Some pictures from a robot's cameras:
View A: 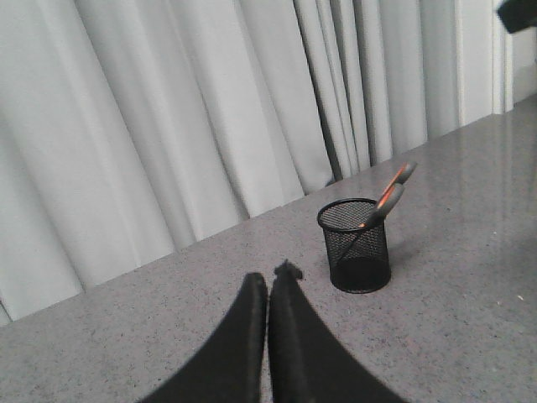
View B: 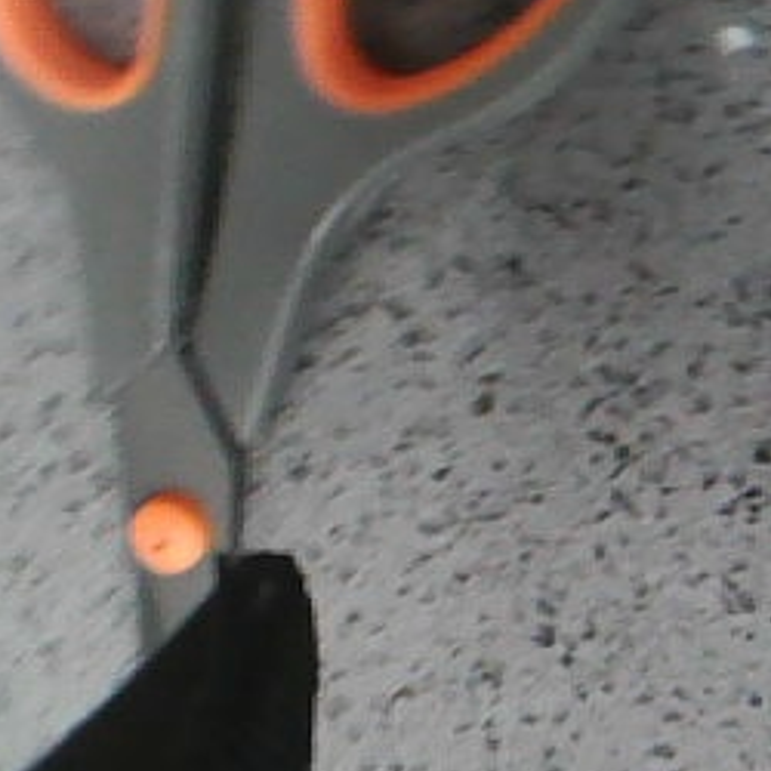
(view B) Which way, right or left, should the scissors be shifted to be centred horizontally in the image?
Right

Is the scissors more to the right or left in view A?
Right

